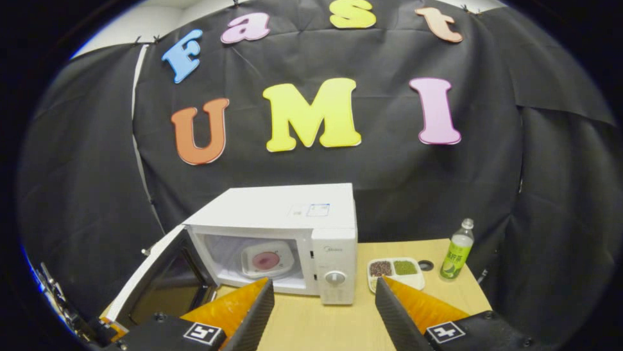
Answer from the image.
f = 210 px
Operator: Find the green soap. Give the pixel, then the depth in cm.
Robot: Not in the image
Operator: depth from camera for pixel (322, 99)
(Unit: cm) Leave out the unit.
Robot: 77.3
Operator: Any white box-shaped microwave oven in view? Answer yes or no.
Robot: Yes
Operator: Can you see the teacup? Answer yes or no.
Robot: No
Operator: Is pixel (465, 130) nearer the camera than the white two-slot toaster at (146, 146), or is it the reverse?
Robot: No white two-slot toaster in this image
